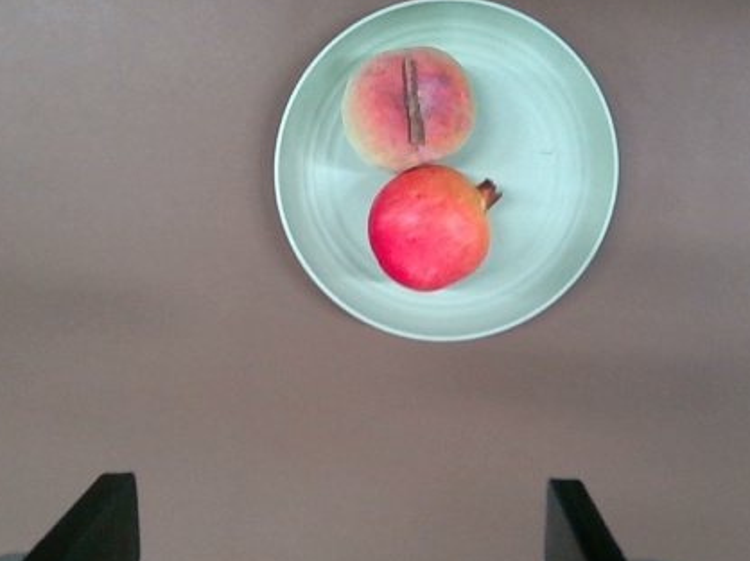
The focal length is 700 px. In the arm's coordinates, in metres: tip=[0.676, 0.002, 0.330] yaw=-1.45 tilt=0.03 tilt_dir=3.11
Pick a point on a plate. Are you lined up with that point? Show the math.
Plate: pixel (551, 147)
Spot straight below the gripper: (375, 261)
Offset right in the image ≈ 0.122 m
Offset up in the image ≈ 0.076 m
Image right, in the arm's axes = (cos(yaw), sin(yaw)) = (cos(-1.45), sin(-1.45)) = (0.121, -0.993)
Image up, in the arm's axes = (-sin(yaw), cos(yaw)) = (0.993, 0.121)
Move = offset right × image right + offset up × image up = 0.122 × (0.121, -0.993) + 0.076 × (0.993, 0.121) = (0.090, -0.112) m
Goal = tip + move = (0.676, 0.002) + (0.090, -0.112) = (0.766, -0.110) m
Distance to move = √(0.090² + (-0.112)²) = 0.144 m
Lined up (within 0.02 m)? 0.144 ≥ 0.02, so no
